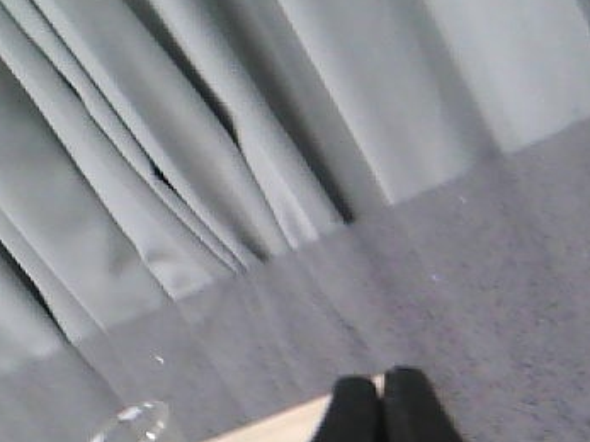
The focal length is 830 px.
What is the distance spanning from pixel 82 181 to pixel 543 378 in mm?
570

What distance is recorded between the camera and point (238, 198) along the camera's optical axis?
0.810 metres

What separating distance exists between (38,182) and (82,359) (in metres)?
0.175

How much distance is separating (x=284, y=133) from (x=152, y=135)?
0.390ft

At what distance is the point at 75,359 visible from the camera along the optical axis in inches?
33.37

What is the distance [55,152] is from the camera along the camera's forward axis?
0.849 metres

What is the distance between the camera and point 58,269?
2.817 feet

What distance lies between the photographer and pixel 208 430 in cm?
56.0

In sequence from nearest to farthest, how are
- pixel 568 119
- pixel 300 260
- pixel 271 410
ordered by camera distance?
1. pixel 271 410
2. pixel 568 119
3. pixel 300 260

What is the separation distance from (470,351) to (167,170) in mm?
403

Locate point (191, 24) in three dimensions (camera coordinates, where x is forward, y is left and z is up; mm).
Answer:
(732, 89, 170)

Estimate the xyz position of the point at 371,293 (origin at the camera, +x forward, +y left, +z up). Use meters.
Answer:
(0.615, -0.057, -0.054)

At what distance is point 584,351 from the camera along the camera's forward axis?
410 millimetres

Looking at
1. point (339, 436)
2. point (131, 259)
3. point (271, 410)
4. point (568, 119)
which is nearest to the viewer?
point (339, 436)

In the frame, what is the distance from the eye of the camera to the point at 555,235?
540mm

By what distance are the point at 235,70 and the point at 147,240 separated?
0.200 metres

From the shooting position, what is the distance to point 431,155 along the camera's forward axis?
75.5cm

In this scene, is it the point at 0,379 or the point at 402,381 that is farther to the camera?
the point at 0,379

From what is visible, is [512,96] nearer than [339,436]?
No

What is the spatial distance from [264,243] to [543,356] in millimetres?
432

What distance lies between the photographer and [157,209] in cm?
81.3

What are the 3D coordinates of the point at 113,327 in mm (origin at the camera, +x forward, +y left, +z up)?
(876, 183, -108)

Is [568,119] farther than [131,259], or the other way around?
[131,259]
